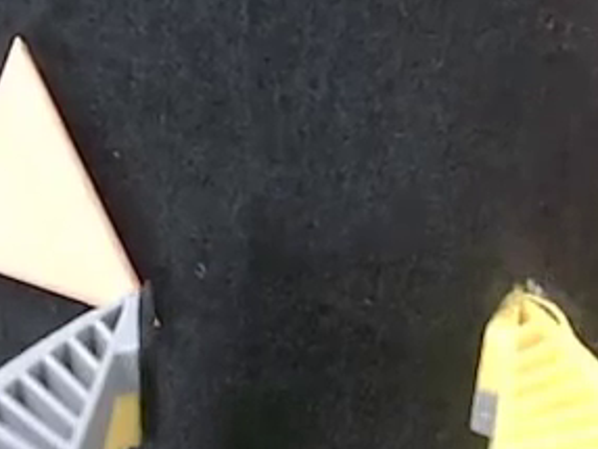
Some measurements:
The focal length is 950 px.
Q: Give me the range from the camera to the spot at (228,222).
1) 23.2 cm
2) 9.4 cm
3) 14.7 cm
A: 3
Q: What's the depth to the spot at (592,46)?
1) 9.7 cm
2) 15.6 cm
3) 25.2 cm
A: 2
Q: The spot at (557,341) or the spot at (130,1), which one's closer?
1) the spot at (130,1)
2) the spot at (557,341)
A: 2
